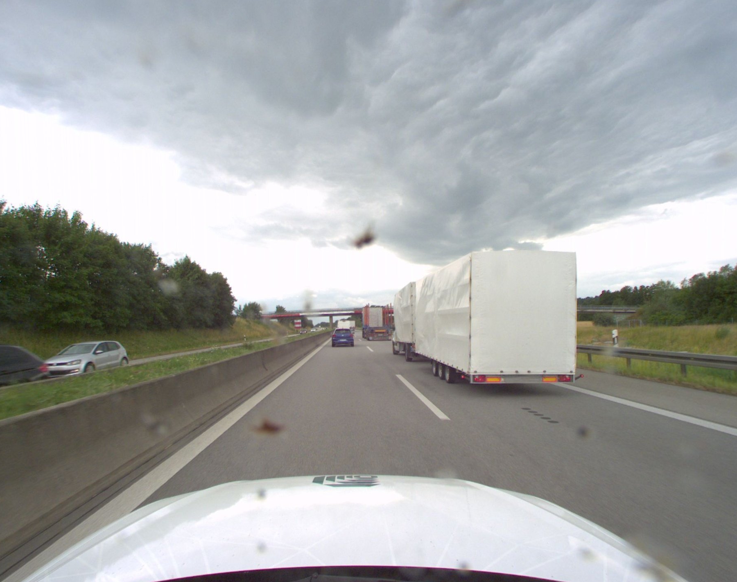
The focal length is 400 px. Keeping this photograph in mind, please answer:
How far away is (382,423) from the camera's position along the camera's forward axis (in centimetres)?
608

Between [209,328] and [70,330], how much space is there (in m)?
30.2

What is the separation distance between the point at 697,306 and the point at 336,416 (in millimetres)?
91756

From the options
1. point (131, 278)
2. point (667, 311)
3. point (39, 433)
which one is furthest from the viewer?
point (667, 311)

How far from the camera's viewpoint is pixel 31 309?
25.8m

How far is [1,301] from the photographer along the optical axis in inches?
895

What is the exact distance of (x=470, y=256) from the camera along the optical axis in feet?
27.9

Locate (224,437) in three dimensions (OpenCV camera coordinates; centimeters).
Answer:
(-211, 211, 548)

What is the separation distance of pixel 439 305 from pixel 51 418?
920cm

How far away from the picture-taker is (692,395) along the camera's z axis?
27.6 feet

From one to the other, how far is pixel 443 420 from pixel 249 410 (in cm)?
354

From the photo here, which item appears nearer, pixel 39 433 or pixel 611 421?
pixel 39 433

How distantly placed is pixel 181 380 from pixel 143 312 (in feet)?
137

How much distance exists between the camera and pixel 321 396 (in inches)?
337

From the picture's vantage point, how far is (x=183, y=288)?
49.0 metres

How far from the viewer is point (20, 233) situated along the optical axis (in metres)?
24.7

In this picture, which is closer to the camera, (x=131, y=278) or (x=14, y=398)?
(x=14, y=398)

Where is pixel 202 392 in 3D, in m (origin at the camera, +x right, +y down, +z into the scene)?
(-2.93, 1.77, 6.64)

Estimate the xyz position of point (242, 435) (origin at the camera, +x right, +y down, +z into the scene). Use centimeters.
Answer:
(-184, 206, 546)

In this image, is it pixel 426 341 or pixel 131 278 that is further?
pixel 131 278

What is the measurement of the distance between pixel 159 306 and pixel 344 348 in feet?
86.7

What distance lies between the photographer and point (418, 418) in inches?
250

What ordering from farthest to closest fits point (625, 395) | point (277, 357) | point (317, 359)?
point (317, 359) → point (277, 357) → point (625, 395)
